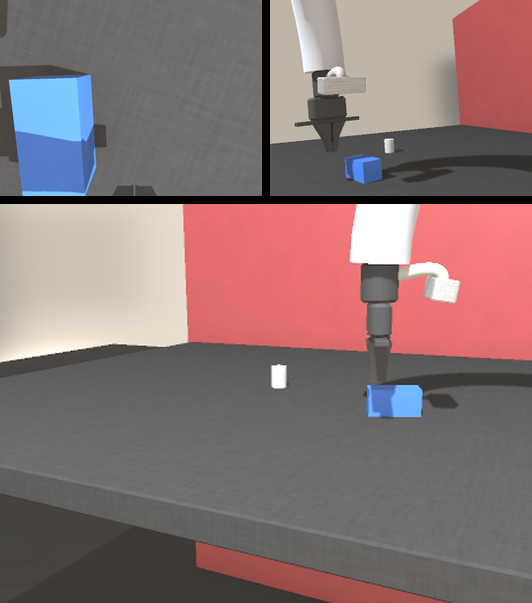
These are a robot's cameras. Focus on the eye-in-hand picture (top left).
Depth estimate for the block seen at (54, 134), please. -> approx. 10.8 cm
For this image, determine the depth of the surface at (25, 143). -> approx. 10.9 cm
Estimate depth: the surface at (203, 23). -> approx. 12.8 cm
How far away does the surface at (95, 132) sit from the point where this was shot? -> approx. 14.0 cm
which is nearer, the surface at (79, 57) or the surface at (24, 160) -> the surface at (24, 160)
